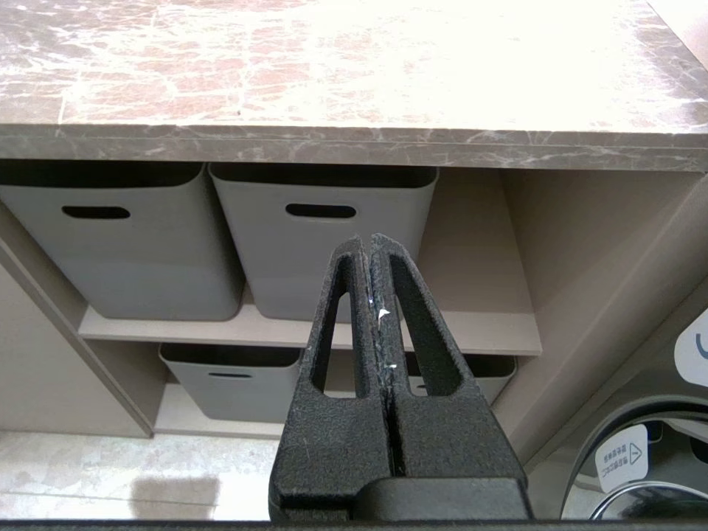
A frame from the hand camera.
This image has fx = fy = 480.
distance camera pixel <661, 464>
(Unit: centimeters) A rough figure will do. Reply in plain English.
From where the picture was taken, pixel <661, 464> is about 46 cm away.
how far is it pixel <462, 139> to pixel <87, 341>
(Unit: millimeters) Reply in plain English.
As the crow flies, pixel <462, 139> to pixel <87, 341> is 687 mm.
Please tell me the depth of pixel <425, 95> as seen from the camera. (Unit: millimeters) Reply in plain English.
Measured from the camera, pixel <425, 95> is 402 mm away.
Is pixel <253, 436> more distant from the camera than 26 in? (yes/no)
yes
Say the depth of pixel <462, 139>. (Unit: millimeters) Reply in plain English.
Looking through the camera, pixel <462, 139> is about 382 mm away.
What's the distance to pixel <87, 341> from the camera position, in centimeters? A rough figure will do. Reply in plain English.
Measured from the camera, pixel <87, 341> is 76 cm away.
